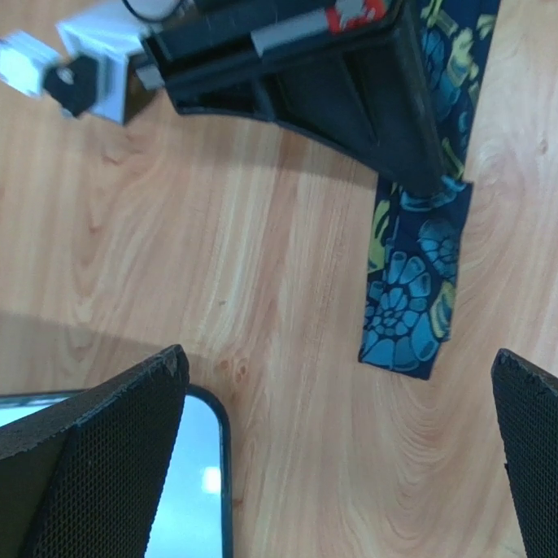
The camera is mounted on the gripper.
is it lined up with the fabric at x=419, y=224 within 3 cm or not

No

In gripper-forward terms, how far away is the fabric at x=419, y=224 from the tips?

The fabric at x=419, y=224 is 111 mm ahead.

